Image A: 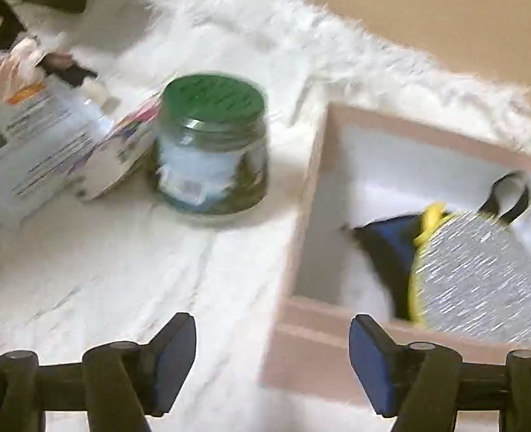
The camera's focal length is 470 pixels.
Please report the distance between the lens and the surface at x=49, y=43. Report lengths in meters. 0.403
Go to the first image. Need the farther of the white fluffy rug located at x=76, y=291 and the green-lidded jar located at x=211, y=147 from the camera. green-lidded jar
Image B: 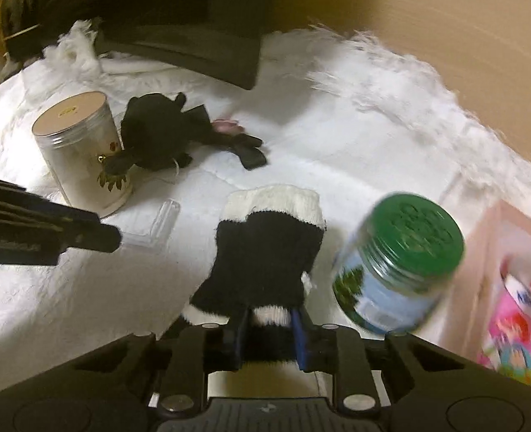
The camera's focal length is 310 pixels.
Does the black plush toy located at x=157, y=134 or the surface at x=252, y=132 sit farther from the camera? surface at x=252, y=132
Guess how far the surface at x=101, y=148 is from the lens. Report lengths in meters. 0.225
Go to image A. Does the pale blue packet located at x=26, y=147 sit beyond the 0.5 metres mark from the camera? no
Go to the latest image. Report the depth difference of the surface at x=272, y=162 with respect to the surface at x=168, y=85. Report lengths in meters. -0.064
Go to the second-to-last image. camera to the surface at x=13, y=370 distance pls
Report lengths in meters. 0.076
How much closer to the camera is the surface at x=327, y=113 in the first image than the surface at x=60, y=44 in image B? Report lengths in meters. 0.082
